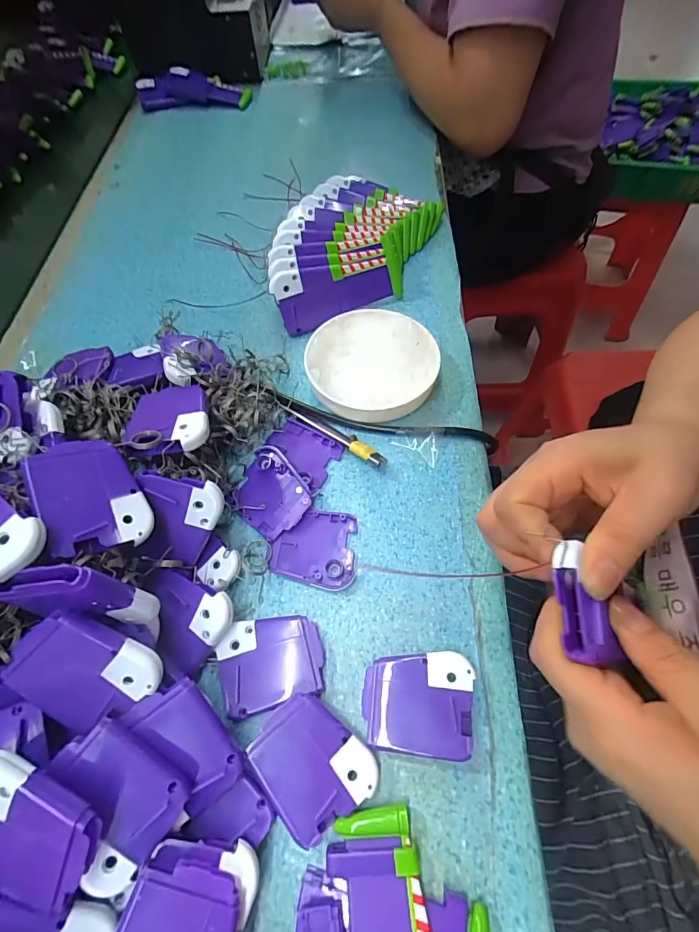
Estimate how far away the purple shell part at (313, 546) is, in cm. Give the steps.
Edges: (269, 560), (355, 559)
Real span ≈ 6.0 cm
Span in pixels = sqrt((355 - 269)^2 + (560 - 559)^2) = 86 px
Focal length ≈ 430 px
Distance = focal length * real span / span in pixels = 430 * 6.0 / 86 = 30.0 cm
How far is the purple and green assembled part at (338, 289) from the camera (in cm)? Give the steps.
Edges: (268, 288), (392, 288)
Real span ≈ 11.4 cm
Span in pixels = 392 - 268 = 124 px
Distance = focal length * real span / span in pixels = 430 * 11.4 / 124 = 39.5 cm
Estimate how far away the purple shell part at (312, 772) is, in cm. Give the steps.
Edges: (269, 718), (350, 815)
Real span ≈ 6.6 cm
Span in pixels = sqrt((350 - 269)^2 + (815 - 718)^2) = 126 px
Distance = focal length * real span / span in pixels = 430 * 6.6 / 126 = 22.5 cm
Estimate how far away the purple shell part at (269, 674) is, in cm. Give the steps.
Edges: (217, 661), (324, 661)
Real span ≈ 6.5 cm
Span in pixels = 324 - 217 = 107 px
Distance = focal length * real span / span in pixels = 430 * 6.5 / 107 = 26.1 cm
